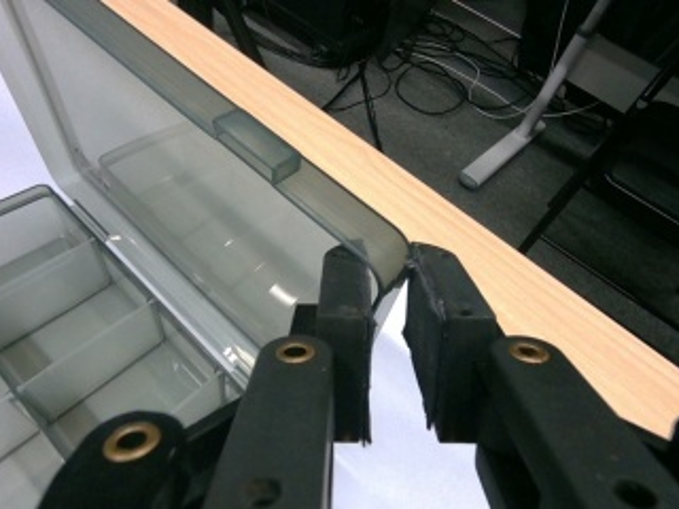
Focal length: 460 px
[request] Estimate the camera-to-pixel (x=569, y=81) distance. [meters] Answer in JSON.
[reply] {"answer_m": 1.39}
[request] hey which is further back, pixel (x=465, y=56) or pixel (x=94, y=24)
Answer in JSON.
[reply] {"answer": "pixel (x=465, y=56)"}
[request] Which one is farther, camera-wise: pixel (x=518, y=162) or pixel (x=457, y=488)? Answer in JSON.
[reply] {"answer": "pixel (x=518, y=162)"}
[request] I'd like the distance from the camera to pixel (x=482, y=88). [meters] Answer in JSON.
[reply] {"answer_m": 1.71}
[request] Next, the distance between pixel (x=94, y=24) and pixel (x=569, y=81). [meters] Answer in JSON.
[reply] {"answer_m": 1.55}
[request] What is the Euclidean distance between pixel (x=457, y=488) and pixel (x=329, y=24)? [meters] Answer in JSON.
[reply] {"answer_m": 1.52}
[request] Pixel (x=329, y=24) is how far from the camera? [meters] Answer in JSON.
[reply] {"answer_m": 1.48}
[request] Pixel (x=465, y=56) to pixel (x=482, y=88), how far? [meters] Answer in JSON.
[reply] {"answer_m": 0.21}
